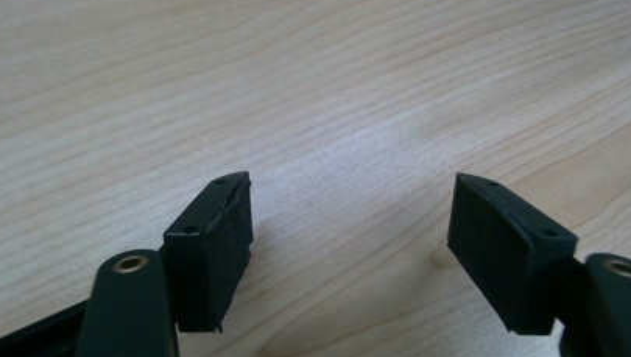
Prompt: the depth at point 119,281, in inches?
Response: Maybe 2.4 in.

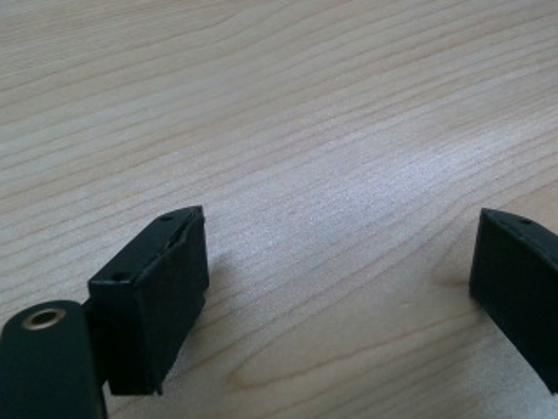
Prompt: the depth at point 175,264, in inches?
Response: Maybe 3.0 in.

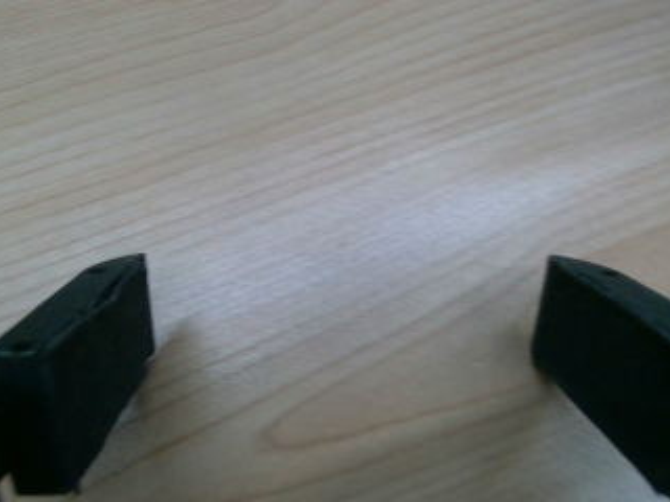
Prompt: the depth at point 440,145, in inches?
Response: Maybe 5.1 in.

